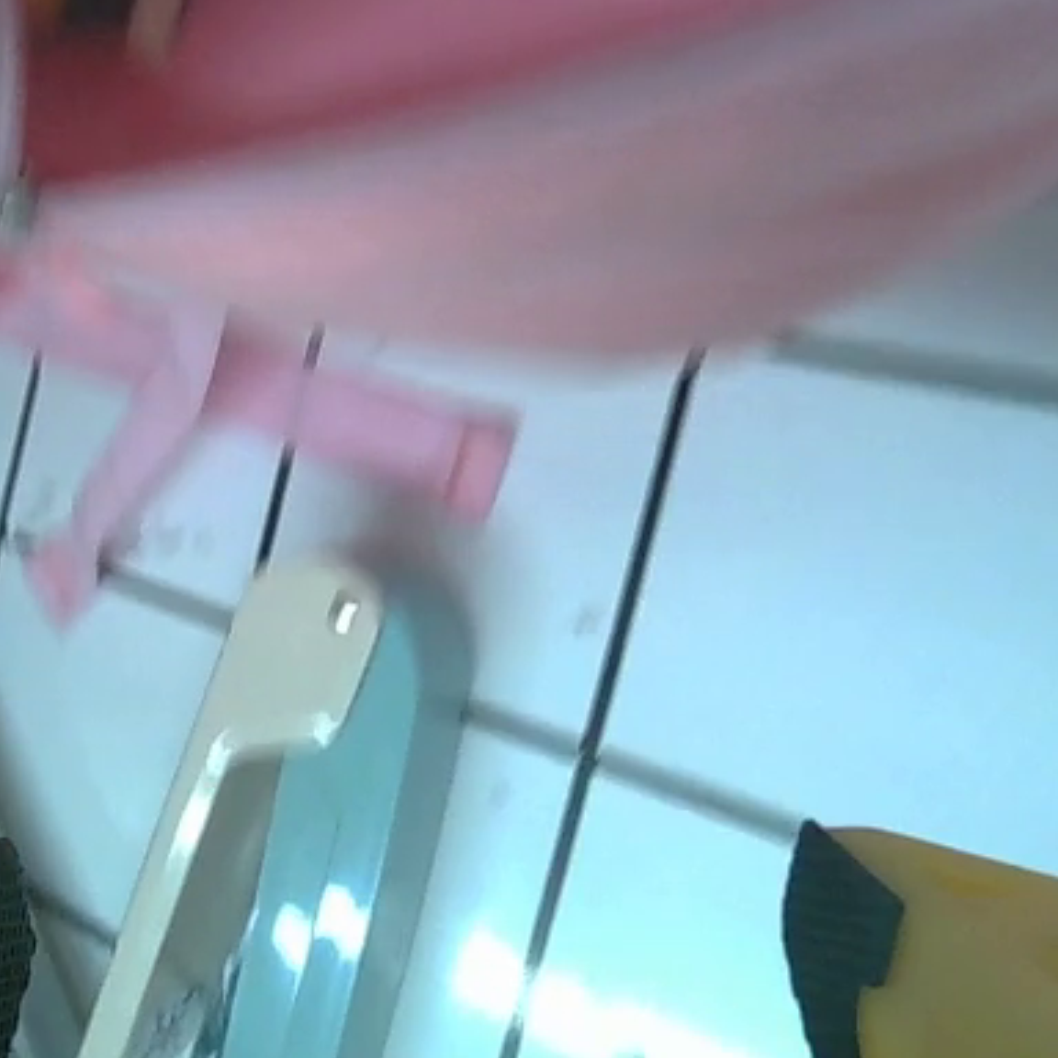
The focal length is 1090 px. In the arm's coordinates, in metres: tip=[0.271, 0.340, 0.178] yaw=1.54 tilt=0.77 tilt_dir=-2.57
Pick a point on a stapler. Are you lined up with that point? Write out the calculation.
Stapler: pixel (230, 838)
Spot straight below the gripper: (764, 746)
Error right in the picture ≈ -0.118 m
Error up in the picture ≈ -0.023 m
Picture right, in the arm's axes = (cos(yaw), sin(yaw)) = (cos(1.54), sin(1.54)) = (0.031, 1.000)
Picture up, in the arm's axes = (-sin(yaw), cos(yaw)) = (-1.000, 0.031)
Move = error right × picture right + error up × picture up = -0.118 × (0.031, 1.000) + (-0.023) × (-1.000, 0.031) = (0.019, -0.119) m
Goal = tip + move = (0.271, 0.340) + (0.019, -0.119) = (0.290, 0.221) m
Distance to move = √(0.019² + (-0.119)²) = 0.121 m
Lined up (within 0.02 m)? 0.121 ≥ 0.02, so no
